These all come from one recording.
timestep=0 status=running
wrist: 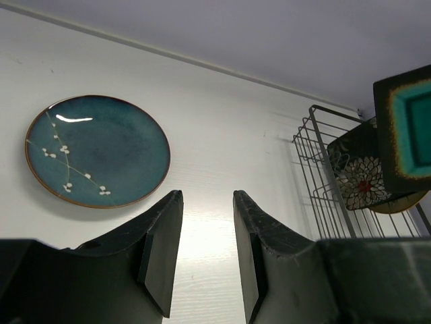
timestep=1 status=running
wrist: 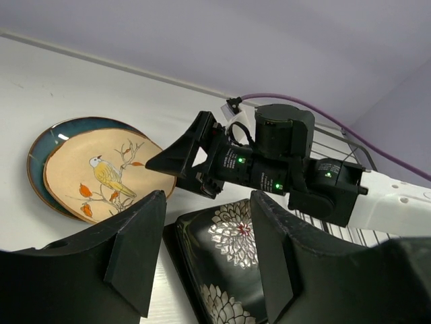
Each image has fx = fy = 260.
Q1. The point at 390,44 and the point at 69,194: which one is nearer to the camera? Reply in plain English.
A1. The point at 69,194 is nearer.

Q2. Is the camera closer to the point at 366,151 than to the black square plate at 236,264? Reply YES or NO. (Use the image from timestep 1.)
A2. NO

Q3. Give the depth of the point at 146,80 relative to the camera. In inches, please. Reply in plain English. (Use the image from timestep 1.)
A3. It's roughly 26.2 inches from the lens.

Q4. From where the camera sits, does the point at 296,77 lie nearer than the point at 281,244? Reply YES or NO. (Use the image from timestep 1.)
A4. NO

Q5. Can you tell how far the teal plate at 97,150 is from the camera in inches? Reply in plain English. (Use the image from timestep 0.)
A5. Estimated at 16.6 inches.

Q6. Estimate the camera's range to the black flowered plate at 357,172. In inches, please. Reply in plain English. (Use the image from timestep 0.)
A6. Looks like 24.0 inches.

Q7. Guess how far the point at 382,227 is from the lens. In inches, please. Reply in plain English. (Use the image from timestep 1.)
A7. Estimated at 11.9 inches.

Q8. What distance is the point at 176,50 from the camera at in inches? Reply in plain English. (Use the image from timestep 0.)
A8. The point at 176,50 sits about 27.1 inches away.

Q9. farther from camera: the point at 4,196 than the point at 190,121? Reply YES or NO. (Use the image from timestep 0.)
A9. NO

